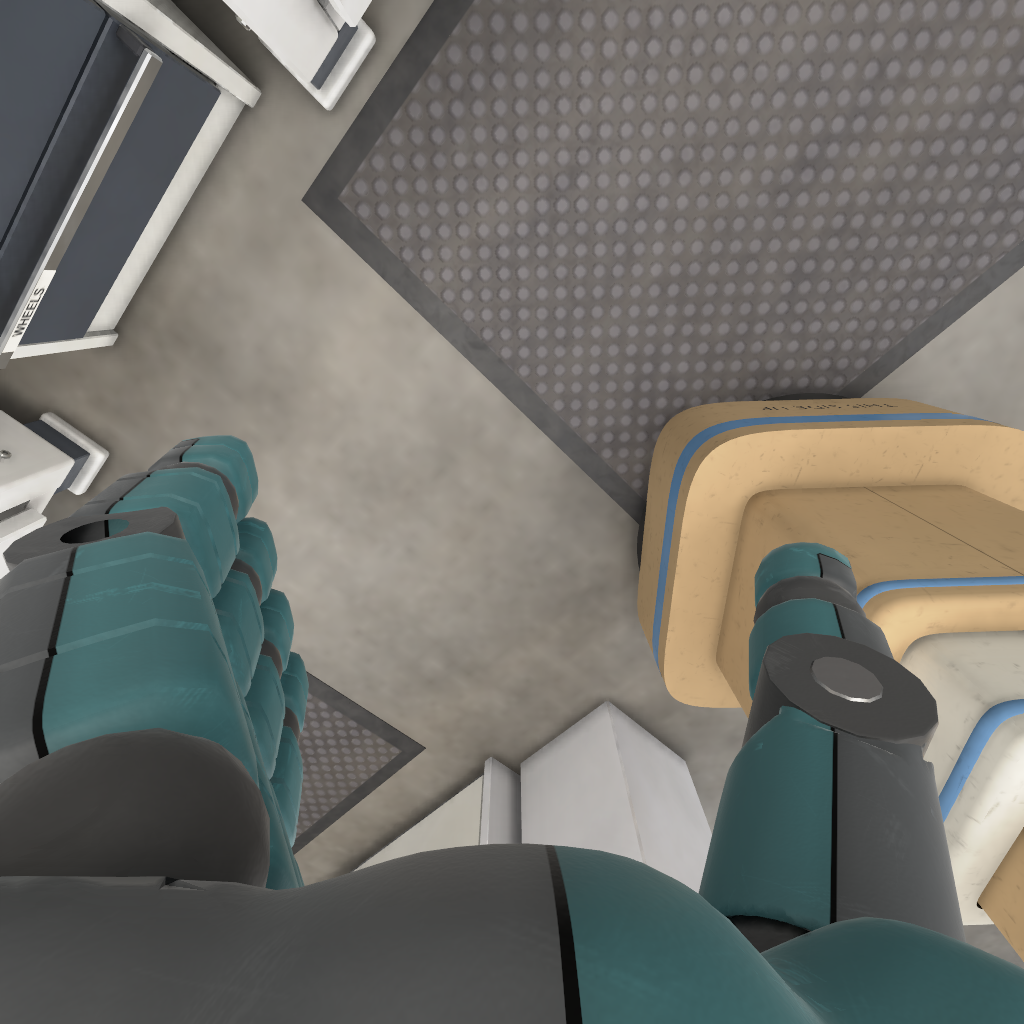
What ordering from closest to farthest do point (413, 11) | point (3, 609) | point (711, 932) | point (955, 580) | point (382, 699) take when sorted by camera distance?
point (711, 932), point (3, 609), point (955, 580), point (413, 11), point (382, 699)

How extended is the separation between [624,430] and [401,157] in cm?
53.2

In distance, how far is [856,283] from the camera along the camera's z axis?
766 mm

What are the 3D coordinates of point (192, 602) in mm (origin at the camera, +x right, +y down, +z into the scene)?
(-44, 13, 68)

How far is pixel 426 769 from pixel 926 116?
152.8 cm

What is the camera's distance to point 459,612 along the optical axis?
3.386 ft

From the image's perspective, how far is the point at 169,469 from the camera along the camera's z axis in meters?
0.12

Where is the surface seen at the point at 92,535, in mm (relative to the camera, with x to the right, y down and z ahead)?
(-80, 4, 93)

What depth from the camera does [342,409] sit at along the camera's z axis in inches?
33.75

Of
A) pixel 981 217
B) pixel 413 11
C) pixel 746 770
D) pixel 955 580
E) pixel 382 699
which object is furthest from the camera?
pixel 382 699

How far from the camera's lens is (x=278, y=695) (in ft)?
0.48

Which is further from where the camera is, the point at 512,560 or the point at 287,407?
the point at 512,560

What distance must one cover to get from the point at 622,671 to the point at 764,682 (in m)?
1.06

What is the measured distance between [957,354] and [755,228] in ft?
1.37

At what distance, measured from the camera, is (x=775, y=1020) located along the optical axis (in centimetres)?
2.4

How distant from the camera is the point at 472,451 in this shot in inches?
34.96

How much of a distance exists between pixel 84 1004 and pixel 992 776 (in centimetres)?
57.2

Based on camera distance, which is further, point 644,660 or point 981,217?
point 644,660

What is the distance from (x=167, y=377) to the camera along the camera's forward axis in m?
0.83

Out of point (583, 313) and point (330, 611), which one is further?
point (330, 611)

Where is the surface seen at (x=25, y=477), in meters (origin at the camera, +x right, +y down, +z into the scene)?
(-0.739, -0.052, 0.747)

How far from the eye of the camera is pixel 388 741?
46.26 inches

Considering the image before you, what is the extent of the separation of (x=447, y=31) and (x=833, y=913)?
0.91m
